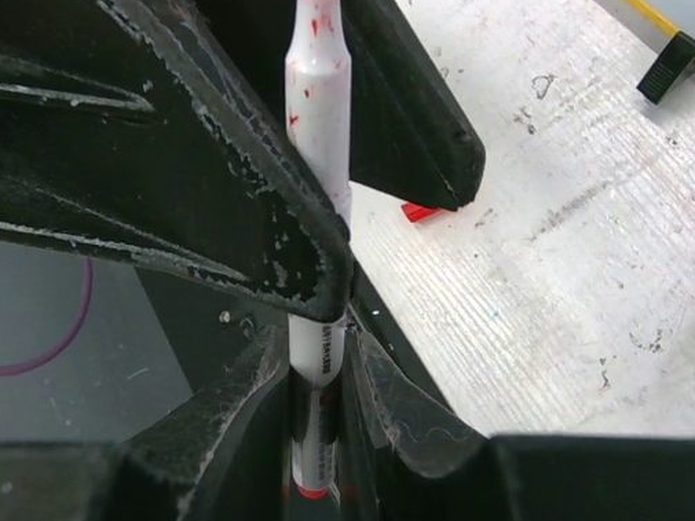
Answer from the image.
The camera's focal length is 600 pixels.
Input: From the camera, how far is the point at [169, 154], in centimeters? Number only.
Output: 8.1
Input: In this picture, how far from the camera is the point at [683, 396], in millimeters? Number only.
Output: 285
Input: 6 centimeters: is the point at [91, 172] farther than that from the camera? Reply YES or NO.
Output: YES
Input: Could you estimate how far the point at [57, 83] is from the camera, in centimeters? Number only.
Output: 8.4
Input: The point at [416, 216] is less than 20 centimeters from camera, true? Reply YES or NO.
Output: NO
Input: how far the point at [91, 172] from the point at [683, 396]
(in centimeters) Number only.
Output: 28.9
